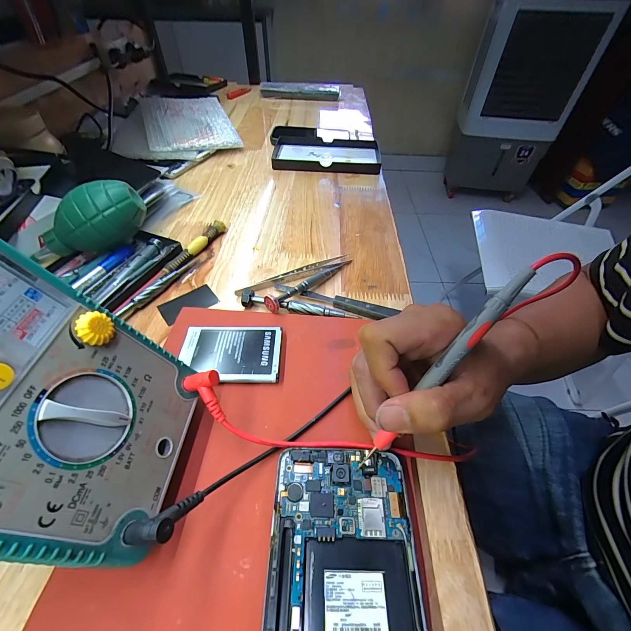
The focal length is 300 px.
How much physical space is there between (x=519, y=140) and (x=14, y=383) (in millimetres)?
2294

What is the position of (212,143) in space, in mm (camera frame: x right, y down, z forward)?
(-175, -294, 519)

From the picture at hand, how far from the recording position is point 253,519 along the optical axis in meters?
0.17

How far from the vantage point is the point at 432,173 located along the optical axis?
7.497 ft

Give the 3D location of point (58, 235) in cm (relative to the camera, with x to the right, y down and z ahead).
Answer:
(-25.0, -7.7, 29.6)

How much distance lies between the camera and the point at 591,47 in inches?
56.81

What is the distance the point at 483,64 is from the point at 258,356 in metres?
2.50

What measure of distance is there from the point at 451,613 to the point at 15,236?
0.45 m

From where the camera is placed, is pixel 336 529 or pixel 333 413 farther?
pixel 333 413

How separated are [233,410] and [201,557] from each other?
3.25 inches

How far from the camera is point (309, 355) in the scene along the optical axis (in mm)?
250

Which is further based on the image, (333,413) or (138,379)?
(333,413)

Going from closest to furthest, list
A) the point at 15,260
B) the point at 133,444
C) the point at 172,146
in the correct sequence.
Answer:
the point at 15,260, the point at 133,444, the point at 172,146

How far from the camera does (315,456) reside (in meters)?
0.19

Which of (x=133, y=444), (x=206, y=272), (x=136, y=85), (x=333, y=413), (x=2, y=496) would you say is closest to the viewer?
(x=2, y=496)

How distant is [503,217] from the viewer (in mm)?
989

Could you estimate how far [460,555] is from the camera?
0.565 ft

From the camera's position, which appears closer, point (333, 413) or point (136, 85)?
point (333, 413)

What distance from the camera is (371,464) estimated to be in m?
0.19

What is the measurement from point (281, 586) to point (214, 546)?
4.2cm

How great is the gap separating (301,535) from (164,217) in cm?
38.3

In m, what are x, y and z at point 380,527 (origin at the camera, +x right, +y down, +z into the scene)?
(0.036, 0.117, 0.168)

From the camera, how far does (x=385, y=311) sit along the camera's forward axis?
28.2 cm
